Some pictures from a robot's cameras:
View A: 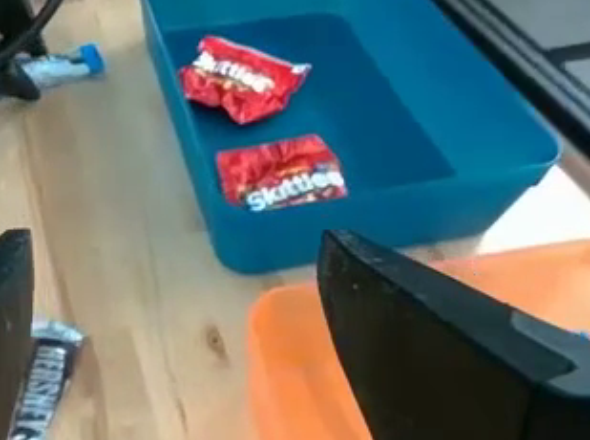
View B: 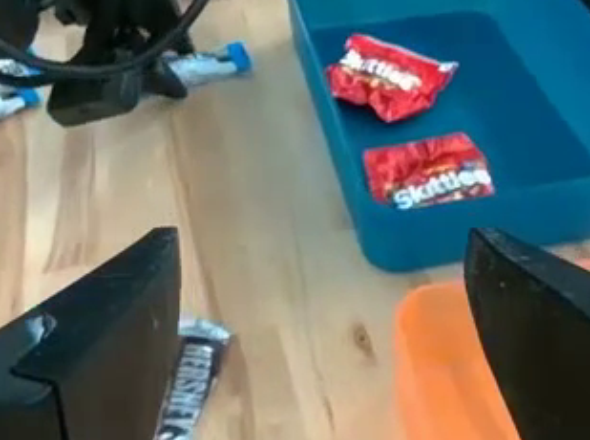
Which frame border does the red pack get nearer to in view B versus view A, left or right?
Right.
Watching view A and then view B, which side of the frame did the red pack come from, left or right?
Left.
